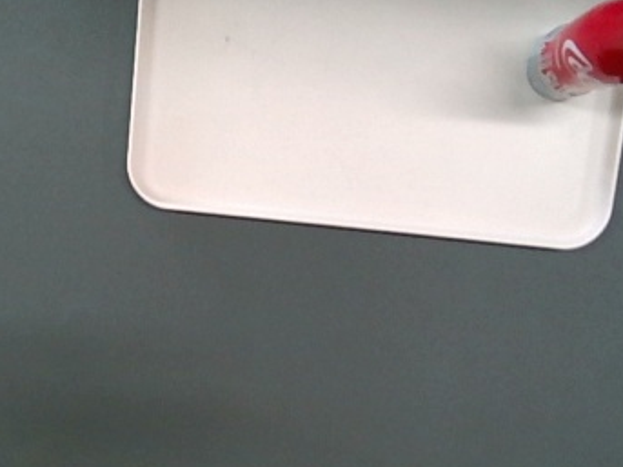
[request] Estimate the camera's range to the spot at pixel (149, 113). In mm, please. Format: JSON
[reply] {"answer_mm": 546}
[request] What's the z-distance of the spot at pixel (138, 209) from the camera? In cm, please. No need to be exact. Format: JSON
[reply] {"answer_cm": 55}
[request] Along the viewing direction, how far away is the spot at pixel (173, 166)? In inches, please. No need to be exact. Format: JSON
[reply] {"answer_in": 22}
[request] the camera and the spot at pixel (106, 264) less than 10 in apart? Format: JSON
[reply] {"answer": false}
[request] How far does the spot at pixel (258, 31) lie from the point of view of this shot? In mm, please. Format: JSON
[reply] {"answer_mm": 543}
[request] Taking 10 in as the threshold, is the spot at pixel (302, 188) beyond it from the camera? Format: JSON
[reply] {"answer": true}
